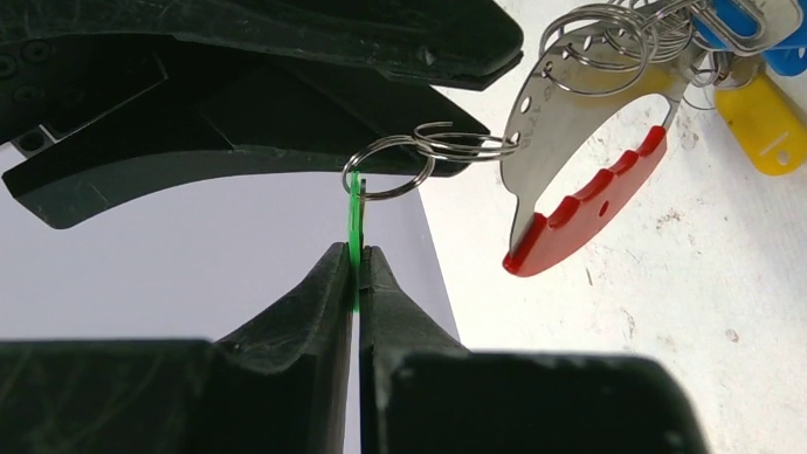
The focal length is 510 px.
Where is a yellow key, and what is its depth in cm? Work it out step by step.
Location: (766, 122)
Opposite edges: (741, 86), (796, 169)
Size in pixels = sqrt((796 - 741)^2 + (169 - 86)^2) = 100 px
True size ≈ 3.6 cm
Depth = focal length * true size / size in pixels = 510 * 3.6 / 100 = 18.4 cm
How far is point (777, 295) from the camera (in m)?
0.210
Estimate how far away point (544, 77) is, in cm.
13.6
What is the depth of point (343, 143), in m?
0.128
